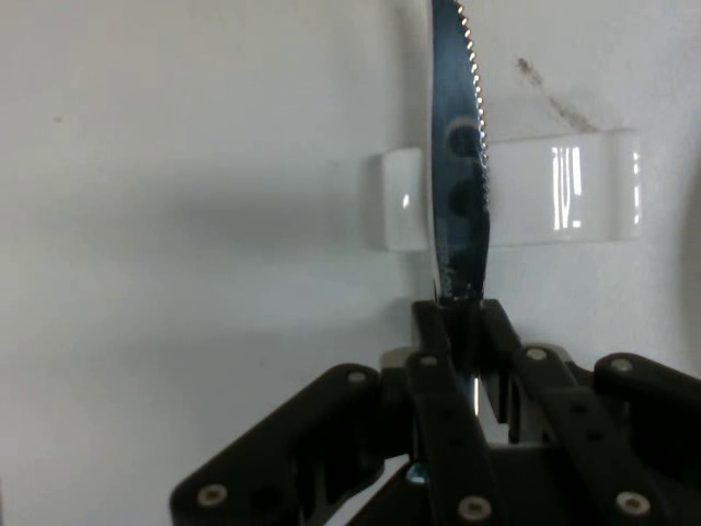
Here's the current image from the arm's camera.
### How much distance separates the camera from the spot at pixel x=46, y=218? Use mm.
230 mm.

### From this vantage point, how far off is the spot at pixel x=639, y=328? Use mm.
205 mm.

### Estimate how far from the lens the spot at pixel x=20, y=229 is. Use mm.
232 mm.

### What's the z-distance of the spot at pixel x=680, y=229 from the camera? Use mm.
201 mm.

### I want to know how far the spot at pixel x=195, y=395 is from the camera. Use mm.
227 mm.

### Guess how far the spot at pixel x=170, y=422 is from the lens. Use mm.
228 mm.

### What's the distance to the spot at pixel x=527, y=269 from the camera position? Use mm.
208 mm.

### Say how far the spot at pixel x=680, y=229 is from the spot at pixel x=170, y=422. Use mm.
175 mm.

